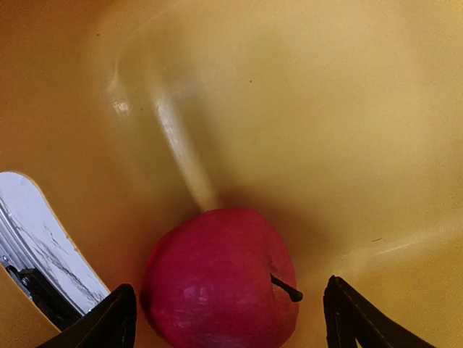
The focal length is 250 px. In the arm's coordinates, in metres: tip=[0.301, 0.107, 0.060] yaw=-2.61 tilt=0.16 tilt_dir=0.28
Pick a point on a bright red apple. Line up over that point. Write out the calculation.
Bright red apple: pixel (219, 279)
Where the gripper would land: (228, 298)
Gap right in the image: about -0.003 m
Gap up in the image: about 0.018 m
Image right, in the arm's axes = (cos(yaw), sin(yaw)) = (cos(-2.61), sin(-2.61)) = (-0.862, -0.507)
Image up, in the arm's axes = (-sin(yaw), cos(yaw)) = (0.507, -0.862)
Move = gap right * image right + gap up * image up = -0.003 * (-0.862, -0.507) + 0.018 * (0.507, -0.862) = (0.012, -0.014) m
Goal = tip + move = (0.301, 0.107) + (0.012, -0.014) = (0.313, 0.093) m
Length of the move = sqrt(0.012^2 + (-0.014)^2) = 0.018 m
Already lined up (within 0.02 m)? 0.018 < 0.02, so yes
